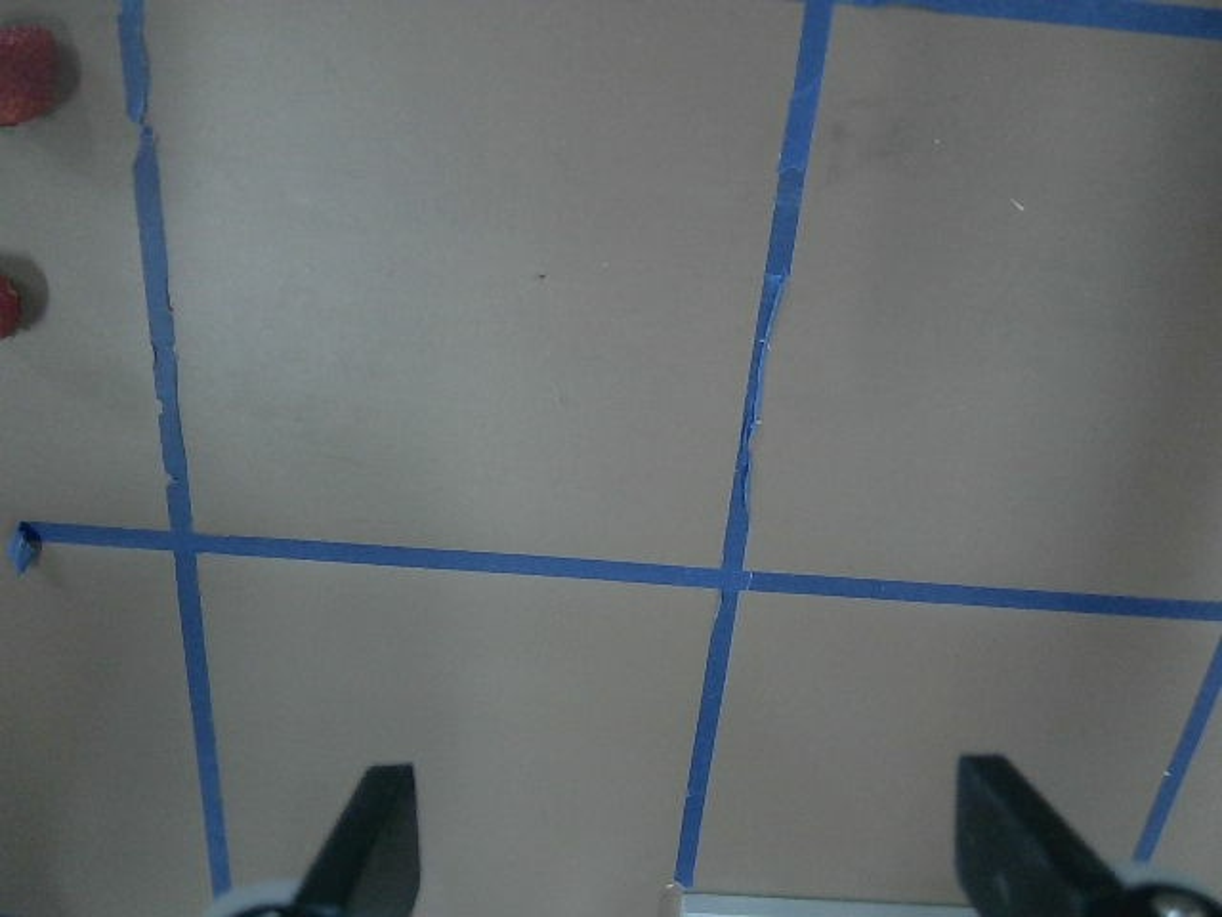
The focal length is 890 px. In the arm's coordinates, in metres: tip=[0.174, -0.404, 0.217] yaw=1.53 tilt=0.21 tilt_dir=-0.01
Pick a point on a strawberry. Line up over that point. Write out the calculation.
Strawberry: pixel (27, 46)
Where the gripper would land: (642, 434)
Offset right in the image ≈ -0.210 m
Offset up in the image ≈ 0.152 m
Image right, in the arm's axes = (cos(yaw), sin(yaw)) = (cos(1.53), sin(1.53)) = (0.041, 0.999)
Image up, in the arm's axes = (-sin(yaw), cos(yaw)) = (-0.999, 0.041)
Move = offset right * image right + offset up * image up = -0.210 * (0.041, 0.999) + 0.152 * (-0.999, 0.041) = (-0.160, -0.204) m
Goal = tip + move = (0.174, -0.404) + (-0.160, -0.204) = (0.014, -0.608) m
Distance to move = sqrt((-0.160)^2 + (-0.204)^2) = 0.259 m
Already lined up (within 0.02 m)? 0.259 >= 0.02, so no
